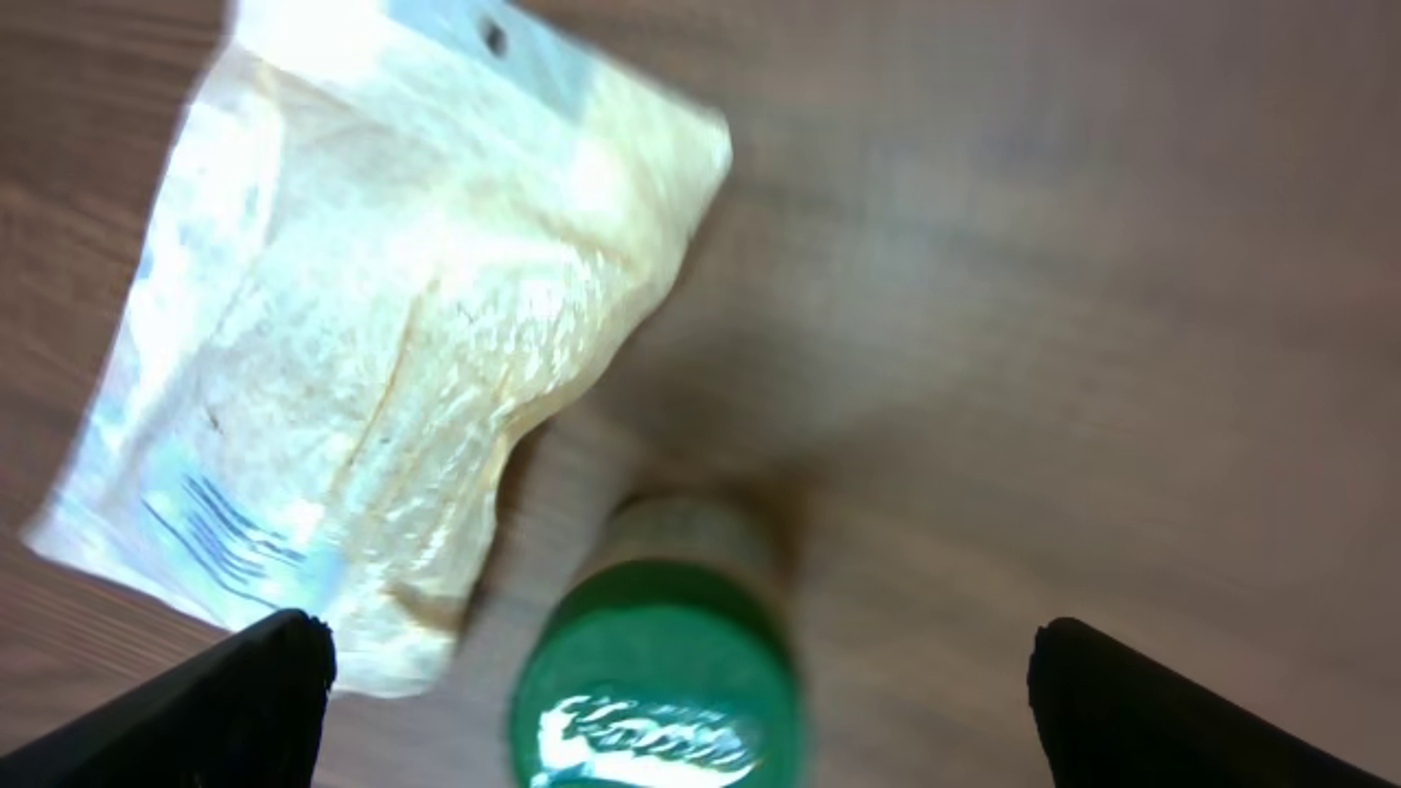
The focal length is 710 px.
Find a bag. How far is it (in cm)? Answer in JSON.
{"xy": [441, 184], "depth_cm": 19.6}
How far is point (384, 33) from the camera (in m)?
0.20
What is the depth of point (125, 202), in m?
0.23
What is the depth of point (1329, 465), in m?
0.21
